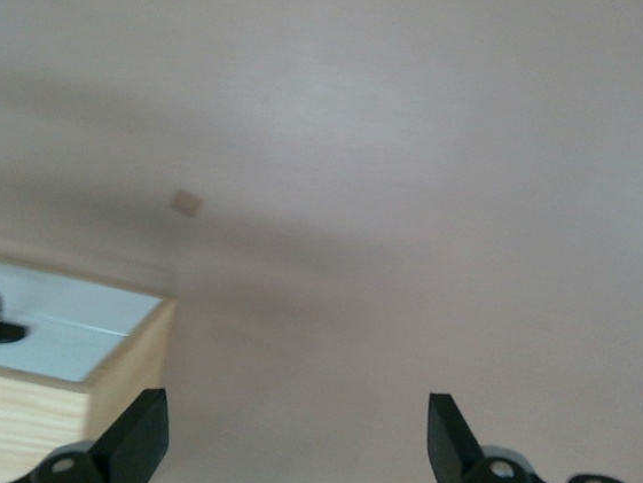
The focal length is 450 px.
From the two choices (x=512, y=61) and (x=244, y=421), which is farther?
(x=244, y=421)

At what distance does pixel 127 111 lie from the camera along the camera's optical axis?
0.456 m

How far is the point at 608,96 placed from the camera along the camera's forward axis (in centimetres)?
47.4

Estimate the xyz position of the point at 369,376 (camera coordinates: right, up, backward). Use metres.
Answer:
(0.057, -0.160, -0.524)

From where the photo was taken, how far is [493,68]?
46.3 centimetres

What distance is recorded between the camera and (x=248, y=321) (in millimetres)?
504

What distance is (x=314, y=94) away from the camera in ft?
1.512

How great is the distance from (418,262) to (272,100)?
0.237 m

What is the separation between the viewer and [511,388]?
0.535m

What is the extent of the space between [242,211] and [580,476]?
0.416 meters

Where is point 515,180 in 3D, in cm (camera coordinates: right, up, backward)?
(21.5, 6.8, -48.7)

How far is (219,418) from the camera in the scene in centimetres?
52.5

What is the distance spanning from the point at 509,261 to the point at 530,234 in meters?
0.038

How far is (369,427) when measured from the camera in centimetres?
53.6

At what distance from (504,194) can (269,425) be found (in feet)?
1.254

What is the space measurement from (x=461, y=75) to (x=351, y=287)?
0.258 m

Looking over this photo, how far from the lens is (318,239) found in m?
0.490

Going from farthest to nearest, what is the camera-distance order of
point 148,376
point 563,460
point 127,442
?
point 563,460, point 148,376, point 127,442

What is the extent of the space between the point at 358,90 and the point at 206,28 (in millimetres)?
164

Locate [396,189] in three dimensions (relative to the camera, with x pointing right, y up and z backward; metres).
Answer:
(0.081, 0.056, -0.483)

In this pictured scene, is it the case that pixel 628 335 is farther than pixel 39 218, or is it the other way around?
pixel 628 335

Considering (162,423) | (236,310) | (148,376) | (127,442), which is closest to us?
(127,442)

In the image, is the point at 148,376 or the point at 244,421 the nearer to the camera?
the point at 148,376
